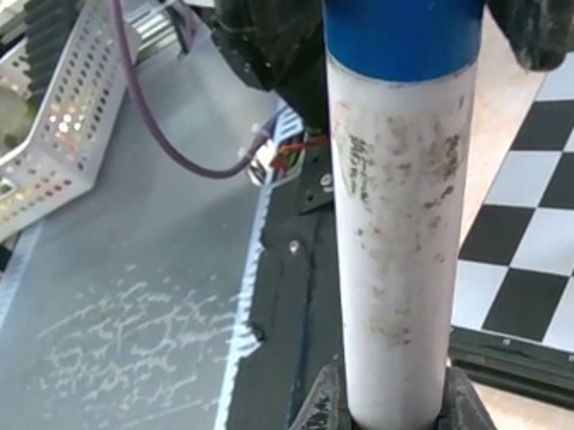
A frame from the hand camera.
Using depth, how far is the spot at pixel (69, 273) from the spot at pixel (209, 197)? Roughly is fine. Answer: About 183 millimetres
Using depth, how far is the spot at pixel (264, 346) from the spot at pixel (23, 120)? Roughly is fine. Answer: About 601 millimetres
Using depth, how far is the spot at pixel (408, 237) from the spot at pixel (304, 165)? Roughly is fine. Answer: About 499 millimetres
